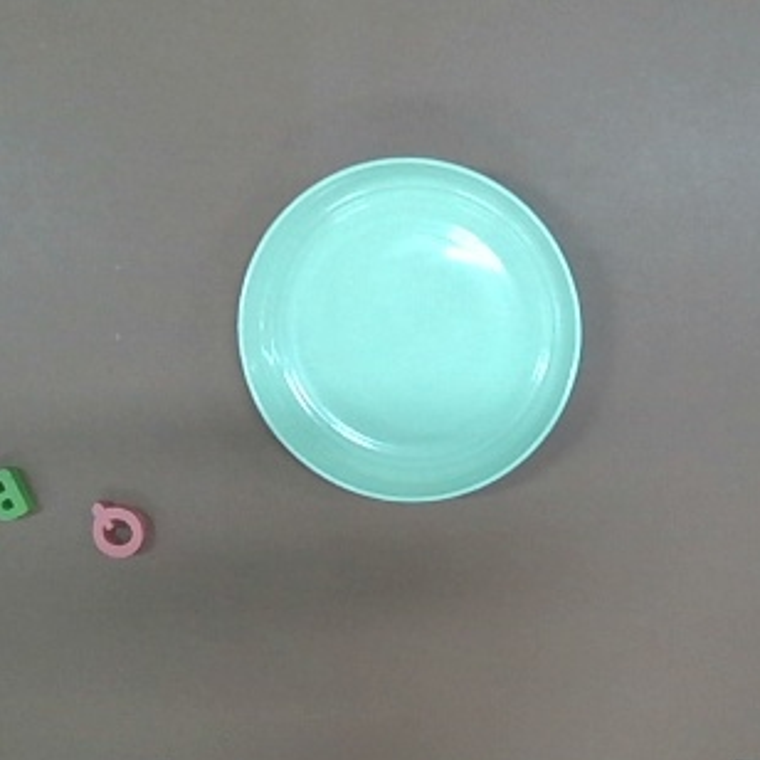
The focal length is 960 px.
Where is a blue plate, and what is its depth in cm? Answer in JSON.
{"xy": [408, 319], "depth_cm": 57.0}
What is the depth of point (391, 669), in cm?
61.4
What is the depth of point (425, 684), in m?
0.615
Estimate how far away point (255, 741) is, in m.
0.626
